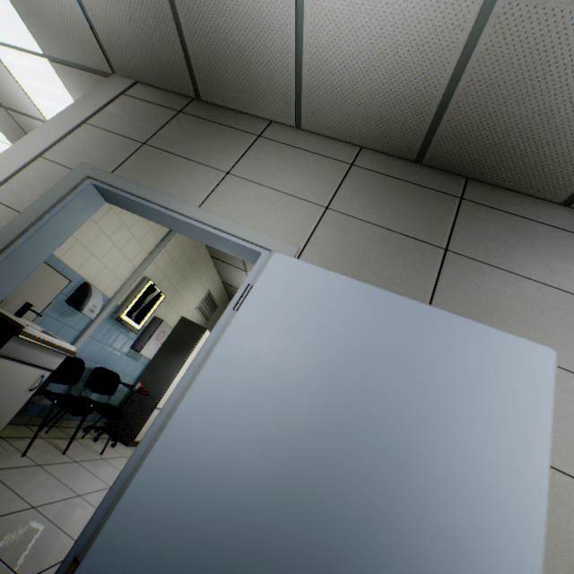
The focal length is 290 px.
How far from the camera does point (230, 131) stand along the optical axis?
2422 millimetres

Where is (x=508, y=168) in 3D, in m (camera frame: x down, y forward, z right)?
(-0.79, 1.92, 1.48)

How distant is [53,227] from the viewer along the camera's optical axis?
2033 millimetres

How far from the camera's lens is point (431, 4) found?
1.47 meters

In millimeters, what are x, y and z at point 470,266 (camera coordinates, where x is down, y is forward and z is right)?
(-123, 1755, 1121)

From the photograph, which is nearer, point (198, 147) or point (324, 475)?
point (324, 475)

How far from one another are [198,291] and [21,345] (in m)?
3.39

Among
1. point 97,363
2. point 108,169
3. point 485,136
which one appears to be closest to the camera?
point 485,136

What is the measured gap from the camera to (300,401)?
1.28 meters

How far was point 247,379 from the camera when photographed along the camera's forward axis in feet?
4.42

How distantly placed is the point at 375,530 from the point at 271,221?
65.4 inches

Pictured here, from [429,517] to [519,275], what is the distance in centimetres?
143

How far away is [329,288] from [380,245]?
547mm

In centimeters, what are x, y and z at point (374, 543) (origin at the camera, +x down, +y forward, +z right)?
(91, 101, 31)

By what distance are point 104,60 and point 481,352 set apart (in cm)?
390

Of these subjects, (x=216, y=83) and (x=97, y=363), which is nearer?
(x=216, y=83)

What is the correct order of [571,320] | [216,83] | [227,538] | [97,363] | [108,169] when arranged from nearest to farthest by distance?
[227,538] → [571,320] → [108,169] → [216,83] → [97,363]

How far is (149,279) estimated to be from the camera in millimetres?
4020

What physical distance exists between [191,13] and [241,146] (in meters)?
0.91

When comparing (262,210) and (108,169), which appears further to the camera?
(108,169)

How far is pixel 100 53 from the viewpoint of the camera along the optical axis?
8.87ft

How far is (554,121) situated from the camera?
5.31 ft

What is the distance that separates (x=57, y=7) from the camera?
8.24ft
